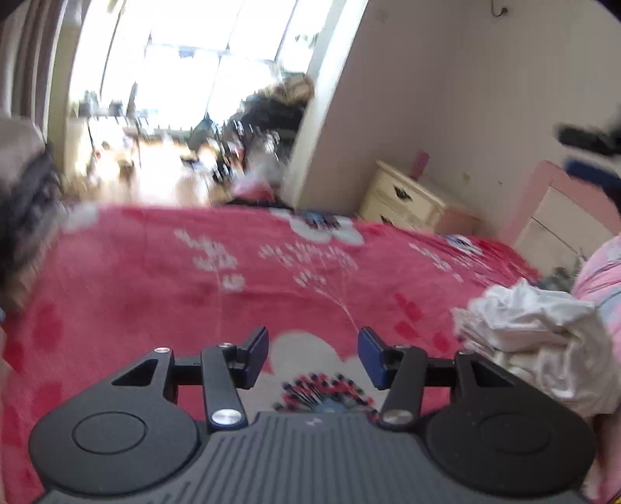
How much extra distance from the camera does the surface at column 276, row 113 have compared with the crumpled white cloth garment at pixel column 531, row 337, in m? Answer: 1.48
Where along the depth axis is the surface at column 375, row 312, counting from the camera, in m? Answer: 0.51
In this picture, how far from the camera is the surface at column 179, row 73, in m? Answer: 2.20
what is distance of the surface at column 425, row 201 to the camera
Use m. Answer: 1.33
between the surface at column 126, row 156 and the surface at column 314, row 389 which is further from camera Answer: surface at column 126, row 156
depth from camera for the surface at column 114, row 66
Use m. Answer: 1.60
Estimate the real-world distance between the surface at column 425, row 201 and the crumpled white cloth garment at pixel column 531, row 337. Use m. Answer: 1.05
